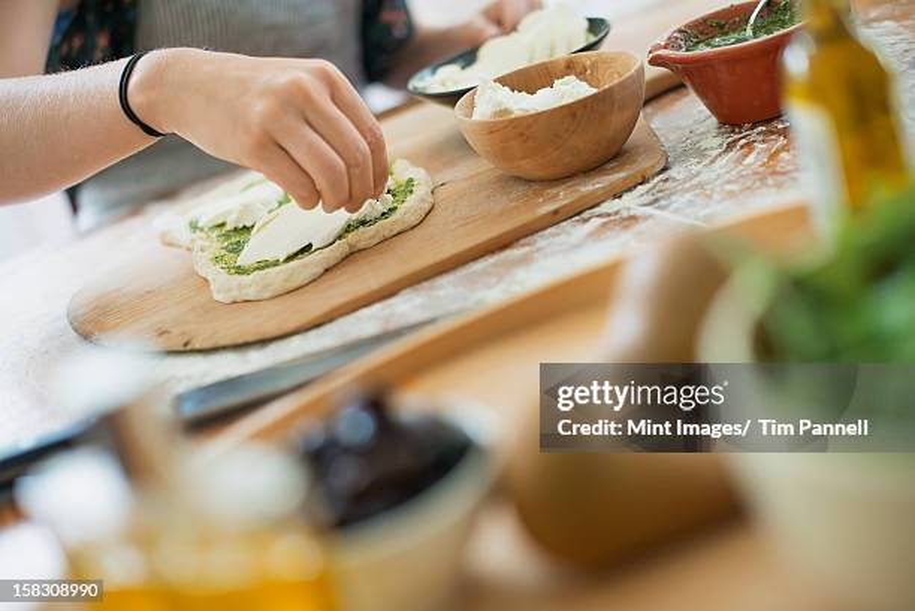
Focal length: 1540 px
For the flatbread dough at (313, 259) versus the kitchen knife at (280, 377), the deeper object is the flatbread dough.
From one end to the other, the white cheese in wooden bowl at (524, 100) is roughly 85 millimeters.
Measured along its longest side, the wooden bowl at (562, 123) is about 124 millimeters.
